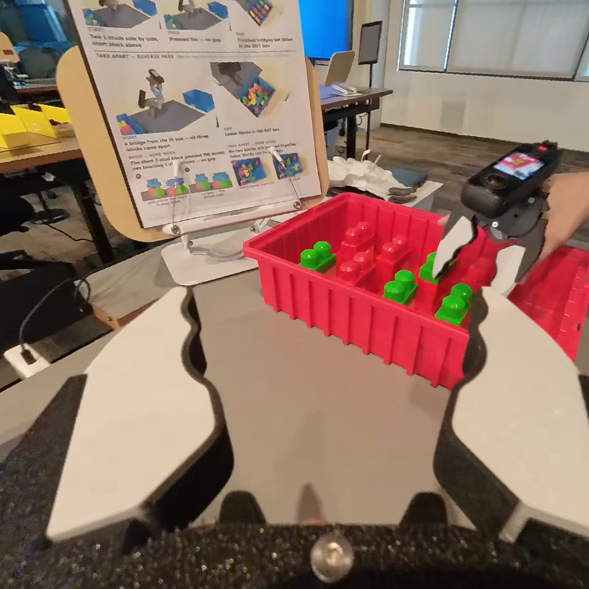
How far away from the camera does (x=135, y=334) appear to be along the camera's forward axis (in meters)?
0.102

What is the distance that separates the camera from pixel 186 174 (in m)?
0.539

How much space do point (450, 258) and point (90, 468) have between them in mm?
439

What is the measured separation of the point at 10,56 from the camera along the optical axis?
12.248 ft

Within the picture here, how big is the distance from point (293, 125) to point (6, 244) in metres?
2.775

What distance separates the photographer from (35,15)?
5.585 m

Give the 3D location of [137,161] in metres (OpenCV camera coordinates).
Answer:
(-0.200, -0.175, 0.514)

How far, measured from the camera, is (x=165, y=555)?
0.050 meters

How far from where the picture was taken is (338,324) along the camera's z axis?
0.479 metres

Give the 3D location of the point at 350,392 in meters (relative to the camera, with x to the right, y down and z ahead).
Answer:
(0.072, 0.117, 0.416)

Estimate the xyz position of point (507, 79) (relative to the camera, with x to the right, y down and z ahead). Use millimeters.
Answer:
(2708, -2683, 4261)

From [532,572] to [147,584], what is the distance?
0.050 m

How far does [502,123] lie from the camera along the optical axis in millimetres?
4486

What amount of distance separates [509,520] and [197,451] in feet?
0.184

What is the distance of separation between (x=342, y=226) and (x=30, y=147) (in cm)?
153.1

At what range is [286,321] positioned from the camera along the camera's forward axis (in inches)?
21.11

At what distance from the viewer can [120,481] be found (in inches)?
2.55

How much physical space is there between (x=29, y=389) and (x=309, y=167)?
48.8 cm
